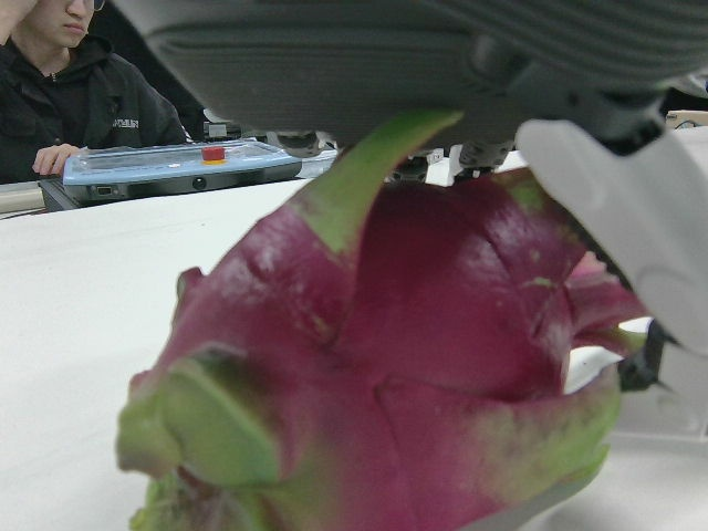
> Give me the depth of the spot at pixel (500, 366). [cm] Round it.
Approximately 11cm
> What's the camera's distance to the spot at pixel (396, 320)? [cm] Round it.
Approximately 11cm
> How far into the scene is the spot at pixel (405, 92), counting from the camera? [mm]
Approximately 87mm
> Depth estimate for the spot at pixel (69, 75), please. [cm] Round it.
Approximately 116cm
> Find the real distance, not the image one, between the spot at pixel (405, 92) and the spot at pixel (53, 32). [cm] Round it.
Approximately 125cm
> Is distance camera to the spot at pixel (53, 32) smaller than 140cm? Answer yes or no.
Yes
